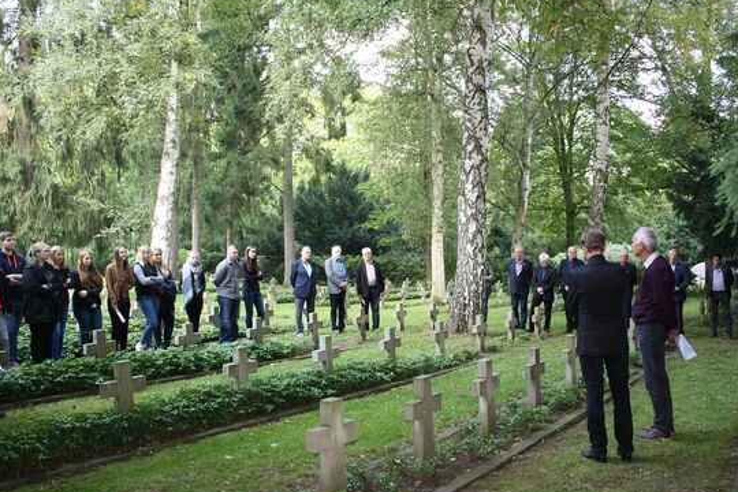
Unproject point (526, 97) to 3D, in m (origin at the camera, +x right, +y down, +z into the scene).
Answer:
(5.13, -4.82, 23.18)

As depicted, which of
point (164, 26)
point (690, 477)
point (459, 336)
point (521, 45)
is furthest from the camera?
point (521, 45)

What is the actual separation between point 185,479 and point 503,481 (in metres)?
2.47

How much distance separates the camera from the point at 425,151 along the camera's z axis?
2681 cm

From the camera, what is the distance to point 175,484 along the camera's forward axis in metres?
5.51

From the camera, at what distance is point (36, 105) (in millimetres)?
23091

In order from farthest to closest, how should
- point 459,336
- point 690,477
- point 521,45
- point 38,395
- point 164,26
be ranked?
point 521,45
point 164,26
point 459,336
point 38,395
point 690,477

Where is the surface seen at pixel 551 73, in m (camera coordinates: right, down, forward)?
(6.66, -6.31, 26.00)

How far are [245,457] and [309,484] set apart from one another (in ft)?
3.17

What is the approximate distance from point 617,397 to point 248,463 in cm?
316

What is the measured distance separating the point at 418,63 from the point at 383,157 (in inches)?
157

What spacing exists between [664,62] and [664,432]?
16.9 metres

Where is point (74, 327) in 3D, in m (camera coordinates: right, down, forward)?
(-6.20, 1.71, 15.32)

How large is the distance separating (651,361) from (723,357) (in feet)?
20.6

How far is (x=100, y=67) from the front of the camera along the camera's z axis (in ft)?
60.6

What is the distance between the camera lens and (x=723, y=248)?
15917mm

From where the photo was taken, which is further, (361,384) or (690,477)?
(361,384)

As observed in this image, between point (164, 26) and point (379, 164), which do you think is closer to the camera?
point (164, 26)

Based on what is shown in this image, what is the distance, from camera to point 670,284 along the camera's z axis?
21.9 ft

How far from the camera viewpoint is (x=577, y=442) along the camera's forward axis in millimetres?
6705

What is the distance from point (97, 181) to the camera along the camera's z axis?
84.5 feet

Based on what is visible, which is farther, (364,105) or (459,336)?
(364,105)

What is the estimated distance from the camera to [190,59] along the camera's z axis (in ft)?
65.7
